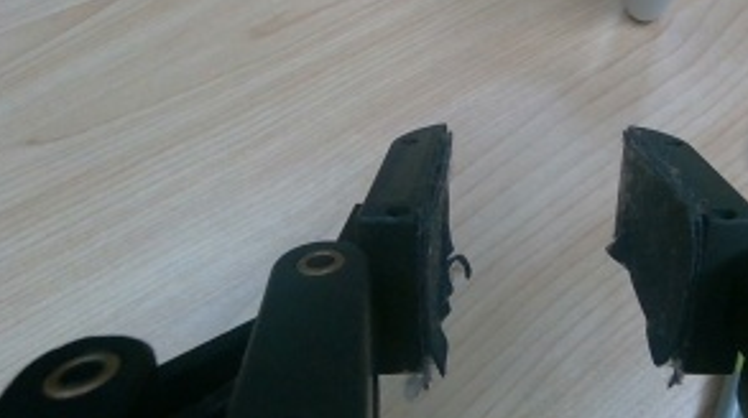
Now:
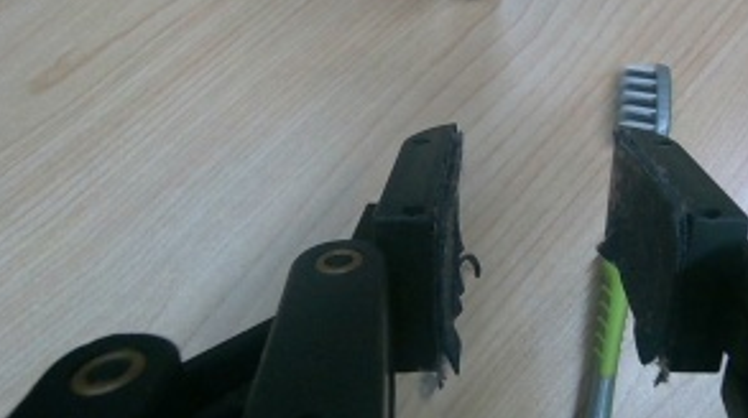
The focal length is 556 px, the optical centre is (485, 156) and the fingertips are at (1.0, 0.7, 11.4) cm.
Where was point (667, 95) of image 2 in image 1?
out of view
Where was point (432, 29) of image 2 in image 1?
[598, 44]
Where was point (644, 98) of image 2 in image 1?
out of view
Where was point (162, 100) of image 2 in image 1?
[355, 61]
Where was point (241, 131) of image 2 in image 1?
[419, 97]
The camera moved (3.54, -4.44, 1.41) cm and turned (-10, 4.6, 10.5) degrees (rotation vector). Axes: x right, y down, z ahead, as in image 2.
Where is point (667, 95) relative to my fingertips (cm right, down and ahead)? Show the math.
Same point in image 1: out of view, so can't triangulate
Depth by eye ≈ 18.8 cm
Right of the camera = (x - centre x) * depth / focal length = (667 - 485) * 18.8 / 556 = 6.2 cm
Down from the camera = (y - centre y) * depth / focal length = (95 - 156) * 18.8 / 556 = -2.1 cm
From the fingertips = (right, down, depth) - fingertips = (6.2, -2.1, 18.8) - (1.0, 0.7, 11.4) = (5.2, -2.8, 7.4) cm
Is that point where the fingertips would close? no
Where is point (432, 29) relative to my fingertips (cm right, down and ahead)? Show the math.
Same point in image 1: (598, 44)
Lens distortion: small
Without the rotation = (598, 44) rotated by (10, -4.6, -10.5) degrees = (525, -75)
Disparity in y = -75 - 29 = -104 px
Pixels from centre = -75 - 156 = -231 px
Depth = (focal length * move down - pixels from centre * move ahead) / disparity = (556 * (-4.44) - (-231) * 1.41) / (-104) = (-2468.64 - (-325.71)) / (-104) = -2142.93 / (-104) = 20.6 cm
Right of the camera = (x - centre x) * depth / focal length = (432 - 485) * 20.6 / 556 = -2.0 cm
Down from the camera = (y - centre y) * depth / focal length = (29 - 156) * 20.6 / 556 = -4.7 cm
From the fingertips = (right, down, depth) - fingertips = (-2.0, -4.7, 20.6) - (1.0, 0.7, 11.4) = (-3.0, -5.4, 9.2) cm
Is that point where the fingertips would close? no
